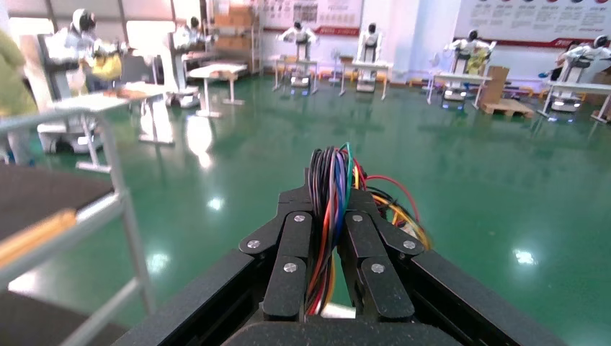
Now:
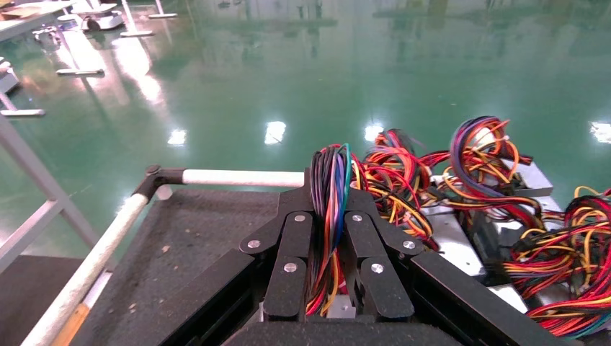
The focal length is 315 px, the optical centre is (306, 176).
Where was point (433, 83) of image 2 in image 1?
[471, 201]
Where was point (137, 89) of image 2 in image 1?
[197, 162]
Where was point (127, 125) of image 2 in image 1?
[185, 196]
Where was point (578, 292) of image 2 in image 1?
out of view
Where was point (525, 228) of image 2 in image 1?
out of view
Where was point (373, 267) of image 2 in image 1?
on the gripper
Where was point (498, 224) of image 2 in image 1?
out of view
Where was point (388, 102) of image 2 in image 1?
[426, 214]
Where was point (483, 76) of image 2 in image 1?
[522, 201]
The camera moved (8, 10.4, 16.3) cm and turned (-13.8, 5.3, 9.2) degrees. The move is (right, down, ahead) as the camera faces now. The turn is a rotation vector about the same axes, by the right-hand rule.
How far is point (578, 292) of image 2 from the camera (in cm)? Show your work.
In image 1: out of view, so can't triangulate
Estimated depth ≈ 30.2 cm
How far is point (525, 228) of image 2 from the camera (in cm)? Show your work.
In image 1: out of view, so can't triangulate
Estimated depth ≈ 34.7 cm
